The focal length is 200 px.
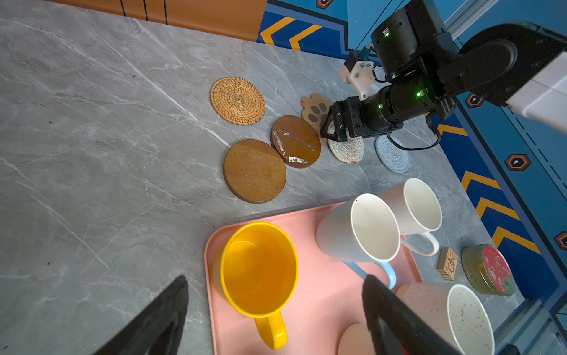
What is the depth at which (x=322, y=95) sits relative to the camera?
501 mm

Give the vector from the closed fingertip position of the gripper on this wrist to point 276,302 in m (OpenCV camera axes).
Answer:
(0.001, 0.070, 0.105)

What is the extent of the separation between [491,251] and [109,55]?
0.850 m

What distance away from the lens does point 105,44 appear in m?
0.333

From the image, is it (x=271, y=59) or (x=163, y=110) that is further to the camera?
(x=271, y=59)

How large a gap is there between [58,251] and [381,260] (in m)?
0.372

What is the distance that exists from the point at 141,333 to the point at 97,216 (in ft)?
0.829

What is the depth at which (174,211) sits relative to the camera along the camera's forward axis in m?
0.277

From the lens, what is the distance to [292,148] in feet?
1.263

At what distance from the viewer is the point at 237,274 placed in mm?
268

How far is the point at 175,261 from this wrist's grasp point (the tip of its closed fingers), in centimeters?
21.5

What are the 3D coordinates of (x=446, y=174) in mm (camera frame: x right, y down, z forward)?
(493, 3, 575)

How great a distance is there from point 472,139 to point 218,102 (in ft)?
2.463

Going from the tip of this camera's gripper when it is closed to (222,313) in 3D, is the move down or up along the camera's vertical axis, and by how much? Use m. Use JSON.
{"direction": "down", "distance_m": 0.114}

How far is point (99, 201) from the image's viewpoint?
25.0 centimetres

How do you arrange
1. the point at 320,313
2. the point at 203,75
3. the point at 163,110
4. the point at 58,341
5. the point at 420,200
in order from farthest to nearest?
the point at 203,75
the point at 420,200
the point at 163,110
the point at 320,313
the point at 58,341

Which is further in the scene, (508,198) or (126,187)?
(508,198)

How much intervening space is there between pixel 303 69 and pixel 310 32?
0.344 feet

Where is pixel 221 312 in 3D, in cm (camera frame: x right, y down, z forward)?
(-6.9, 16.4, 25.2)

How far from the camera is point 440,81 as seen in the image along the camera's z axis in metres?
0.239

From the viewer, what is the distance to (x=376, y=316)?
0.083 meters

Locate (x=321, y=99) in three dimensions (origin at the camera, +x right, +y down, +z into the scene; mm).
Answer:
(109, -167, 482)

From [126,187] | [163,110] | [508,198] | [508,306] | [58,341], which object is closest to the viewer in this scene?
[58,341]

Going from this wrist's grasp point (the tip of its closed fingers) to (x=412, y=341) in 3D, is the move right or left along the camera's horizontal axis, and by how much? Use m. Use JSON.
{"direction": "right", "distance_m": 0.043}

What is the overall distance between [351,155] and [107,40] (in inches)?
19.69

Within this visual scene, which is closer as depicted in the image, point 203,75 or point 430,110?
point 430,110

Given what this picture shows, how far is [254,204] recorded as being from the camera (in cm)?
32.6
